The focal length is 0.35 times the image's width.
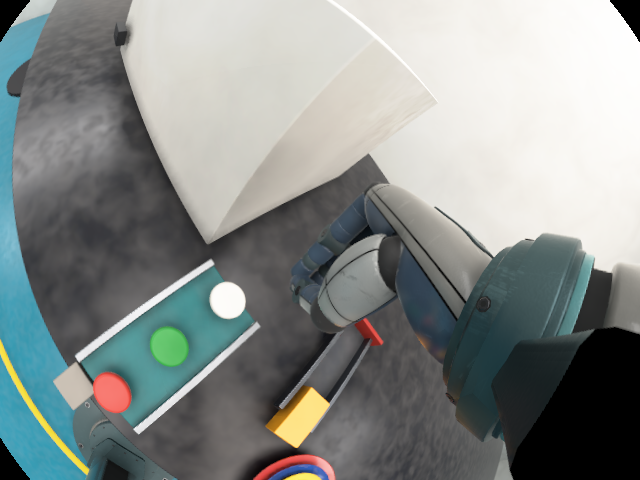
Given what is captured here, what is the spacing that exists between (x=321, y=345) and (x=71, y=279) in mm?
401

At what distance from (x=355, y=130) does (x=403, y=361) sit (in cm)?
52.3

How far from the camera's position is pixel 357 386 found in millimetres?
375

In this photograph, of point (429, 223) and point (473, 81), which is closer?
point (429, 223)

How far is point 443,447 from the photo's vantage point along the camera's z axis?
463mm

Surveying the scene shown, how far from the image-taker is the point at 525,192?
87.0cm

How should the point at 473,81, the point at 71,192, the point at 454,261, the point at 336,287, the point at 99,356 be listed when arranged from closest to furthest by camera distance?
the point at 454,261, the point at 336,287, the point at 99,356, the point at 71,192, the point at 473,81

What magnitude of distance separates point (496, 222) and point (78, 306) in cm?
161.6

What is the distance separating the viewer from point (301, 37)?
0.103 meters

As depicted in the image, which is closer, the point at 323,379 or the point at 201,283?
the point at 201,283

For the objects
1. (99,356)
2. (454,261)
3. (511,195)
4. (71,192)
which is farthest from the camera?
(511,195)

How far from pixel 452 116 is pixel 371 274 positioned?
1296 mm

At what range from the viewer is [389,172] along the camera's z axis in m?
1.315

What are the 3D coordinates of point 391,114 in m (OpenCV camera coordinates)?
(0.099, -0.173, 0.270)

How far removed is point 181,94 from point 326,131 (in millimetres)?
181

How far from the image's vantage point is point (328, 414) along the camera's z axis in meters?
0.314

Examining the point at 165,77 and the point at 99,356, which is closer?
the point at 99,356

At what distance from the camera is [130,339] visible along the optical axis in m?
0.171

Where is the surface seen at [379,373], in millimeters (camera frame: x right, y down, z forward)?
(129, 290, 422)

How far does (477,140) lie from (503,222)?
0.497 m

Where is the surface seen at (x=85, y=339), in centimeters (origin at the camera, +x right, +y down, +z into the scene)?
(-28.3, 12.0, 14.7)

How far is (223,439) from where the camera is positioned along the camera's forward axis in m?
0.203

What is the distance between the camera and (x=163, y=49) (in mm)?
174
